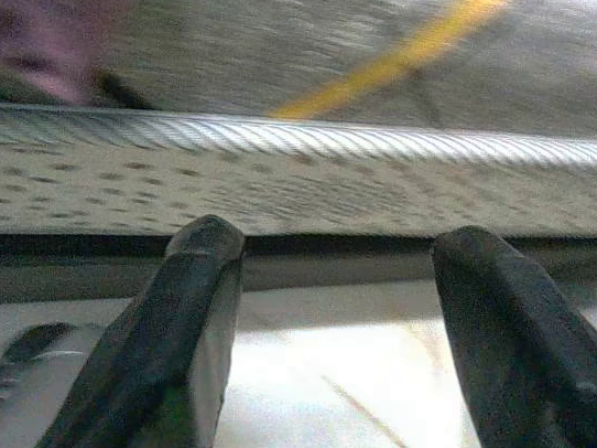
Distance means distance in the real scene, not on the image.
- the point at [503, 262]–the point at [397, 217] distance: 22 cm
- the point at [397, 217] compared to the point at [17, 97], nearer: The point at [17, 97]
- camera-to-point at [6, 110] distance: 14 cm
- the point at [503, 262] distance from lens: 7 cm
- camera-to-point at [167, 113] distance: 15 cm
- Euclidean the point at [144, 121]–the point at [362, 380]: 46 cm
- camera proximity the point at [362, 380] vs the point at [144, 121]: The point at [144, 121]
- distance from the point at [167, 113] to the point at [17, 97]: 4 cm
